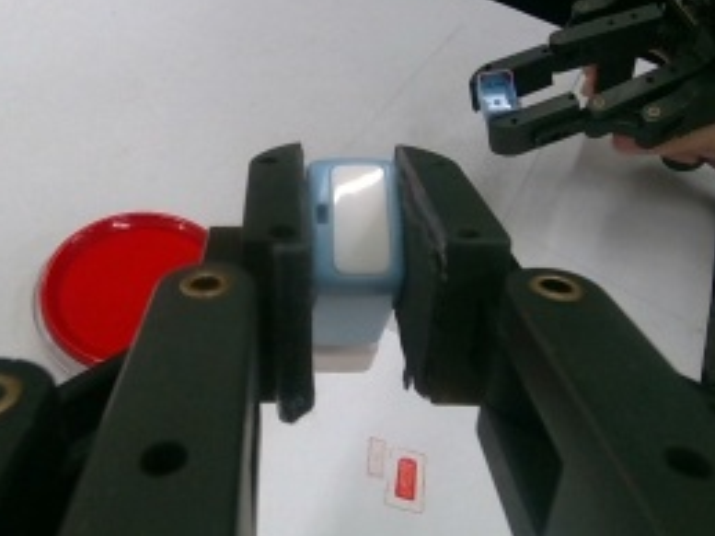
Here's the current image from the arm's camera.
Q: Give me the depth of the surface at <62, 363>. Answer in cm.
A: 21.2 cm
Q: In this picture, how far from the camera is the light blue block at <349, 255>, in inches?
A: 4.0 in
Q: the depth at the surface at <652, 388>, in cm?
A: 6.4 cm
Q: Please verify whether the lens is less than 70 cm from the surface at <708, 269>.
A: Yes
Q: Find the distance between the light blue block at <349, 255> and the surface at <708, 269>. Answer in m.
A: 0.303 m
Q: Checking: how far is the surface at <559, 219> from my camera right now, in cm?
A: 33.4 cm
